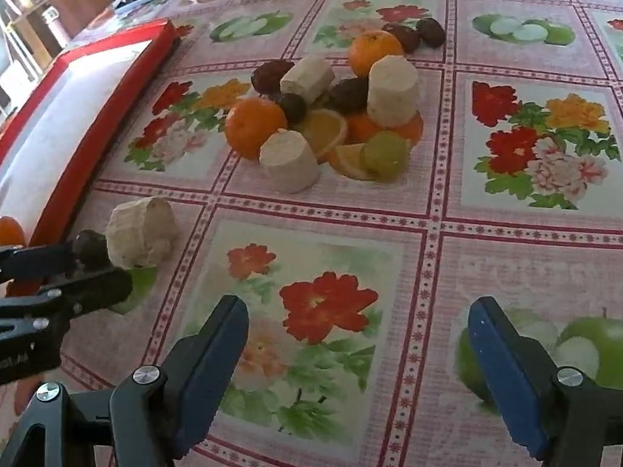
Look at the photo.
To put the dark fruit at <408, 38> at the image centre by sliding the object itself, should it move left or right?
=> left
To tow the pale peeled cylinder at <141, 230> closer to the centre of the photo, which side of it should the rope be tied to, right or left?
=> right
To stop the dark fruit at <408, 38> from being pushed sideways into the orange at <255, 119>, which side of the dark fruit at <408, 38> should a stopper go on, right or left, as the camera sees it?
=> left
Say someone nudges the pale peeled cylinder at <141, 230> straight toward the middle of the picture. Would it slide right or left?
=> right
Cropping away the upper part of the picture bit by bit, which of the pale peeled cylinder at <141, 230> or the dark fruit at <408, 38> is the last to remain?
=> the pale peeled cylinder
